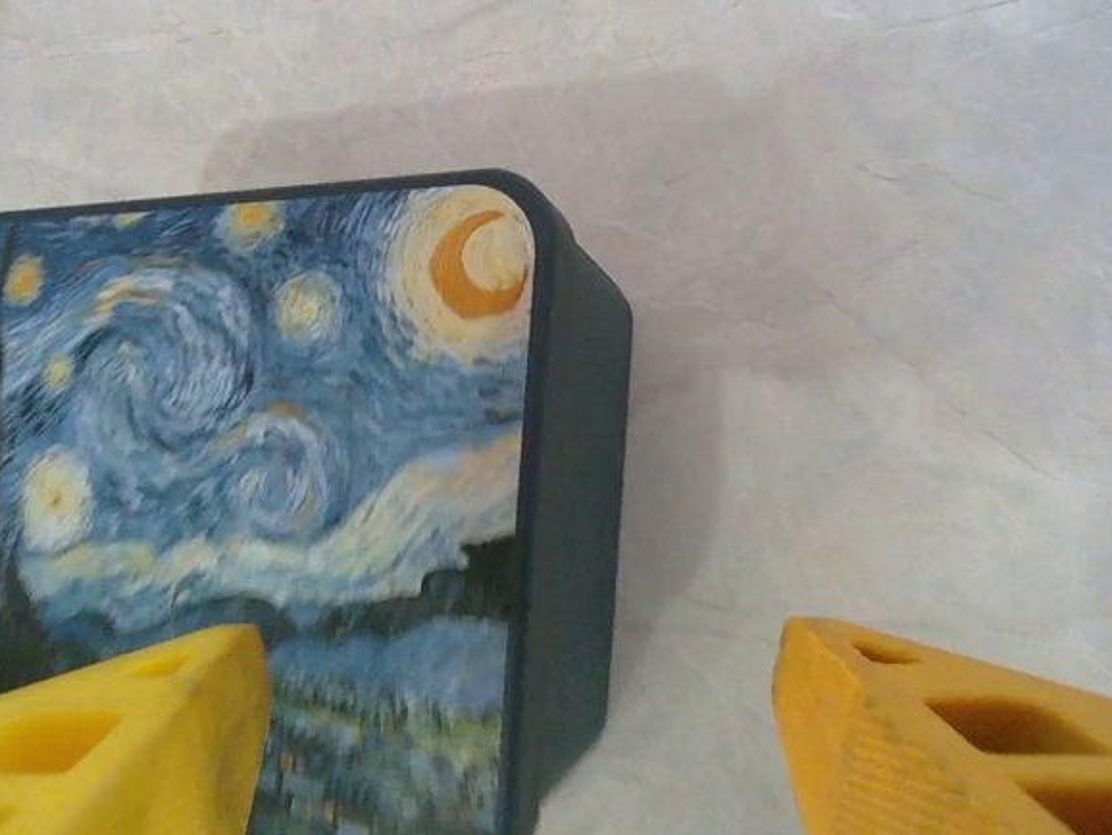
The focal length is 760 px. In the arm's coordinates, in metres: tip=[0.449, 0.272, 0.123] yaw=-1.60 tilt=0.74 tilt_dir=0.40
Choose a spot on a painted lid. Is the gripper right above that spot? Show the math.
Painted lid: pixel (245, 435)
Going straight down, the gripper lands at: (667, 595)
Gap right in the picture ≈ -0.069 m
Gap up in the picture ≈ 0.036 m
Picture right, in the arm's axes = (cos(yaw), sin(yaw)) = (cos(-1.60), sin(-1.60)) = (-0.029, -1.000)
Picture up, in the arm's axes = (-sin(yaw), cos(yaw)) = (1.000, -0.029)
Move = gap right · picture right + gap up · picture up = -0.069 · (-0.029, -1.000) + 0.036 · (1.000, -0.029) = (0.038, 0.068) m
Target = tip + move = (0.449, 0.272) + (0.038, 0.068) = (0.487, 0.340) m
Length of the move = √(0.038² + 0.068²) = 0.078 m
Lined up (within 0.02 m)? 0.078 ≥ 0.02, so no
